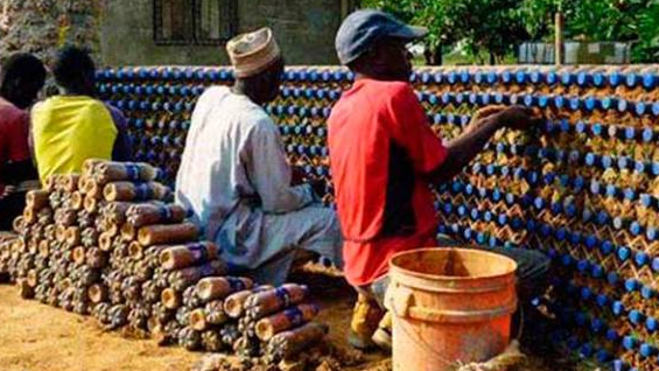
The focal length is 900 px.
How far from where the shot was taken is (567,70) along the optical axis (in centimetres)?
435

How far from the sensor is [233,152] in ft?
16.5

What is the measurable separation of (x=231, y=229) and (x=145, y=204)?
20.1 inches

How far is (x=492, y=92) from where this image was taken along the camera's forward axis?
15.9ft

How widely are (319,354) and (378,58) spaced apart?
1488 mm

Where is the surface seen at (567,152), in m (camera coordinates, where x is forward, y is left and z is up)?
(4.39, -1.16, 0.16)

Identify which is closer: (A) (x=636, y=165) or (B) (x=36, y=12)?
(A) (x=636, y=165)

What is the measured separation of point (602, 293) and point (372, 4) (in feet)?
64.1

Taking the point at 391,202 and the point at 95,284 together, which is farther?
the point at 95,284

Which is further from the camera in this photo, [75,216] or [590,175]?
[75,216]

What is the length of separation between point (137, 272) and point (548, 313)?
229 centimetres

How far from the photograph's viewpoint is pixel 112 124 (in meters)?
6.22

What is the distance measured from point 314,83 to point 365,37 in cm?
193

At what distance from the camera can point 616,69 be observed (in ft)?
13.5

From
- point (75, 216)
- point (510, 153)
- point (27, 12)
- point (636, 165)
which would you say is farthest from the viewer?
point (27, 12)

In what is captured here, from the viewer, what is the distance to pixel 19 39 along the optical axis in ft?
25.7

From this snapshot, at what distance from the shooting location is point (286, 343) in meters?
4.41

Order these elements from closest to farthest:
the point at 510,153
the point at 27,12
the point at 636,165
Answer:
the point at 636,165 → the point at 510,153 → the point at 27,12

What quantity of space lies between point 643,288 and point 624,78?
0.95 m

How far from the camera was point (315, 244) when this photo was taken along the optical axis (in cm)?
516

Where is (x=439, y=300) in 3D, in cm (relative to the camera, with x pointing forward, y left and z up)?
(355, -43, -45)

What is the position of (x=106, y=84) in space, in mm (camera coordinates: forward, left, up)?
(7706, 1885, 855)

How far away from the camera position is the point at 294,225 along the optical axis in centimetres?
515
